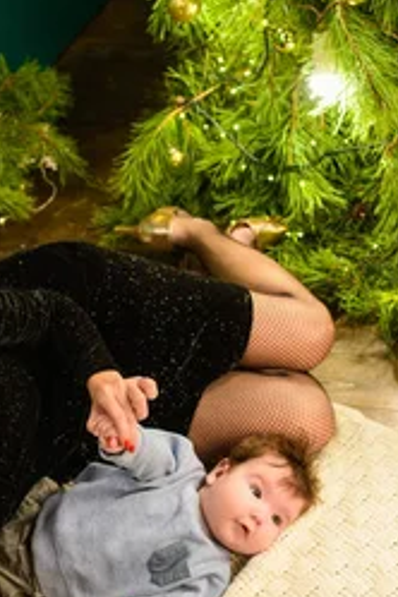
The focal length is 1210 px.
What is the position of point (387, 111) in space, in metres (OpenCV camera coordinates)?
(0.33, -0.33, 2.15)

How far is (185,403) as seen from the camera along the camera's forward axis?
6.94 ft

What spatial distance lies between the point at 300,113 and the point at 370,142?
17cm

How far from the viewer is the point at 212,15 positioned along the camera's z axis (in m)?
2.41

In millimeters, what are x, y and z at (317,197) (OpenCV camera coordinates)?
(233, -198, 2397)

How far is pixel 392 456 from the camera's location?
2079 millimetres

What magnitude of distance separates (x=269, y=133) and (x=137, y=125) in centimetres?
34

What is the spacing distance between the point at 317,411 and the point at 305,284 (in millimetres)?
392

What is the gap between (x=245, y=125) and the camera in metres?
2.49

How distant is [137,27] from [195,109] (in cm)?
136

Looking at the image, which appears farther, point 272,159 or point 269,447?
point 272,159

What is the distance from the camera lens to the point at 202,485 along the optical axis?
6.61 feet

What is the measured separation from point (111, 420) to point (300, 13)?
891 millimetres

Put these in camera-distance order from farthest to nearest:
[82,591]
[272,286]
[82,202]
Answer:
1. [82,202]
2. [272,286]
3. [82,591]

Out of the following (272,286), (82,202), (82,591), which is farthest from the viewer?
(82,202)

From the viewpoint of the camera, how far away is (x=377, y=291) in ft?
7.75

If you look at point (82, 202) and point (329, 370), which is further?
point (82, 202)

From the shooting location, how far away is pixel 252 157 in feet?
8.04

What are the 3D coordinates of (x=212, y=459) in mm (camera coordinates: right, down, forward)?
(23, 283, 2135)

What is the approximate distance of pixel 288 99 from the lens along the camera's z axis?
2.27 meters

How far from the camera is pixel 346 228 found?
8.27 feet

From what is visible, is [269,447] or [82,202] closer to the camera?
[269,447]

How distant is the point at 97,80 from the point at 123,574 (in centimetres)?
201
